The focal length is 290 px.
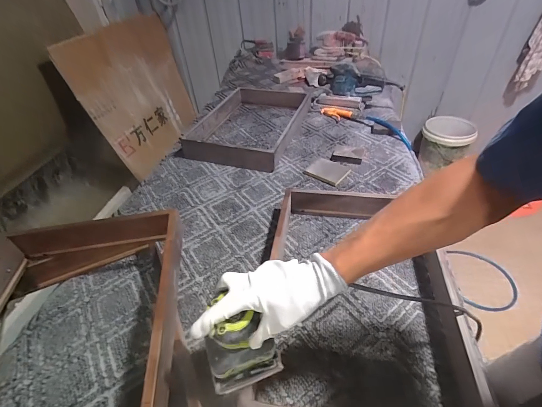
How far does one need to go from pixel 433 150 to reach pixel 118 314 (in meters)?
2.05

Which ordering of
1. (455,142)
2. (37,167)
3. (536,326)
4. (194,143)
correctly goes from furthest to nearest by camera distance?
(455,142) > (37,167) > (536,326) > (194,143)

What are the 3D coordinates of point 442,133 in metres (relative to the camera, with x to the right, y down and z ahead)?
(1.158, -0.475, 1.948)

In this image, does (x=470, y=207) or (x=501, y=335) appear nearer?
(x=470, y=207)

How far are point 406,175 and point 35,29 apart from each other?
1.75 metres

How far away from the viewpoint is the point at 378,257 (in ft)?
1.15

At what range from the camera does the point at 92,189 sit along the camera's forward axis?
1.95 m

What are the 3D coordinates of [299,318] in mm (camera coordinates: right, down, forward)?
(35, 143, 357)

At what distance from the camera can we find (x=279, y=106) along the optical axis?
4.495ft

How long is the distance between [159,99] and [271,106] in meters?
1.02

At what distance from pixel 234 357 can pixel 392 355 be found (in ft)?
1.01

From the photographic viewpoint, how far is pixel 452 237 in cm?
35.0

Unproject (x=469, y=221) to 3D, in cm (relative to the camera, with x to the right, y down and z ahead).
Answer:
(23.5, 2.1, 34.1)

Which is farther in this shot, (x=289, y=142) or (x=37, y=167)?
(x=37, y=167)

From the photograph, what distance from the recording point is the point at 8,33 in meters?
1.28

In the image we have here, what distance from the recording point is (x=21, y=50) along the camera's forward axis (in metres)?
1.35

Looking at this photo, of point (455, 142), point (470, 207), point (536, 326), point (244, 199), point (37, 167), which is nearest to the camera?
point (470, 207)

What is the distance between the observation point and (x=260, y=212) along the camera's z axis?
832 mm

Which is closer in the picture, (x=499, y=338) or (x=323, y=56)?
(x=499, y=338)

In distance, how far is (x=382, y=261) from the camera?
356 millimetres

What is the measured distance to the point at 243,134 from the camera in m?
1.19

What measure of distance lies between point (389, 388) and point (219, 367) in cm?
30.2

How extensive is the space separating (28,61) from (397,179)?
1.77 meters
